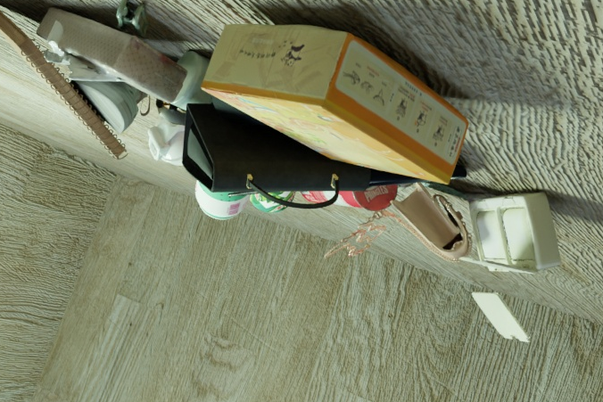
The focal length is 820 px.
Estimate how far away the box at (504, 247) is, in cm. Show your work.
Opposite edges: (510, 195), (510, 339)
True size ≈ 18.4 cm
Size in the image = 339 − 195 = 144 px
Depth = focal length × true size ÷ size in the image = 820 × 18.4 ÷ 144 = 104.8 cm
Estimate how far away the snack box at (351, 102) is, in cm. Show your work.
Opposite edges: (219, 36), (457, 163)
True size ≈ 23.7 cm
Size in the image = √((457 − 219)² + (163 − 36)²) = 270 px
Depth = focal length × true size ÷ size in the image = 820 × 23.7 ÷ 270 = 72.0 cm
